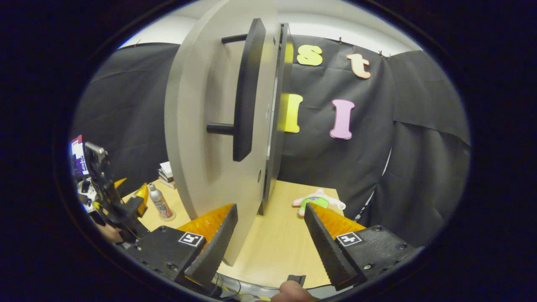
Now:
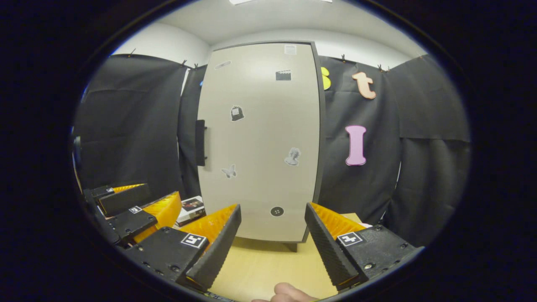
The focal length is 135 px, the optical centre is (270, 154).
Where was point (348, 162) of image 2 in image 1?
[332, 134]
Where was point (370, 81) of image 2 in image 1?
[366, 62]
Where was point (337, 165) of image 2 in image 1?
[320, 136]
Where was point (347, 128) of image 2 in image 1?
[334, 101]
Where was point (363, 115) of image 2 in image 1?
[354, 92]
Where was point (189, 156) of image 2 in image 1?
hidden
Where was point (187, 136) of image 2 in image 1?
hidden
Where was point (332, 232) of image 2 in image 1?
on the gripper
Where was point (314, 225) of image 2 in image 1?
on the gripper
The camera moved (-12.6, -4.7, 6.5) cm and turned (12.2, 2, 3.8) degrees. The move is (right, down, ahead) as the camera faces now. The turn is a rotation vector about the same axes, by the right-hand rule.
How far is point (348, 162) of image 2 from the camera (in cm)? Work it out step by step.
In image 1: (332, 134)
Lens distortion: too large to triangulate
Depth by eye: about 74.8 cm
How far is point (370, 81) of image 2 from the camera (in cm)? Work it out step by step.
In image 1: (366, 62)
Lens distortion: too large to triangulate
Depth by eye: about 64.9 cm
